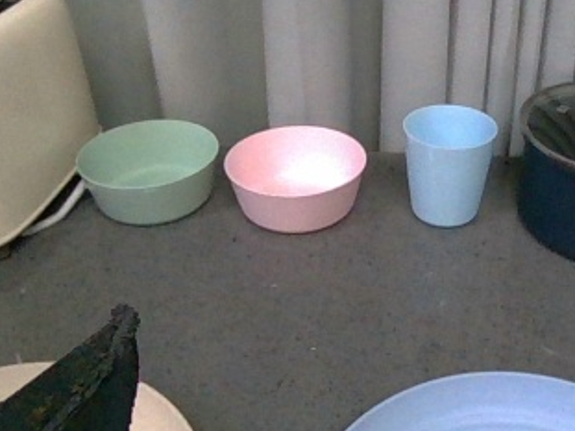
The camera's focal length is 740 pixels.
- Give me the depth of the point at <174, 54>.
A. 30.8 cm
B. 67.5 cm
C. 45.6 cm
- B
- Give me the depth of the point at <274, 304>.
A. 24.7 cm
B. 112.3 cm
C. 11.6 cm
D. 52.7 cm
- D
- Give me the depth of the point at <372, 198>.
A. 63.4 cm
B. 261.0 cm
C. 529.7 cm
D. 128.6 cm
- A
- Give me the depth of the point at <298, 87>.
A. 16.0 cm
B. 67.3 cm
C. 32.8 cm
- B
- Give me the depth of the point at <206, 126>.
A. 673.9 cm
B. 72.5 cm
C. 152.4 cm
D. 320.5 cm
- B
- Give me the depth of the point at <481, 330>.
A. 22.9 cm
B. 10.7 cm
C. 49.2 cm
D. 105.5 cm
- C
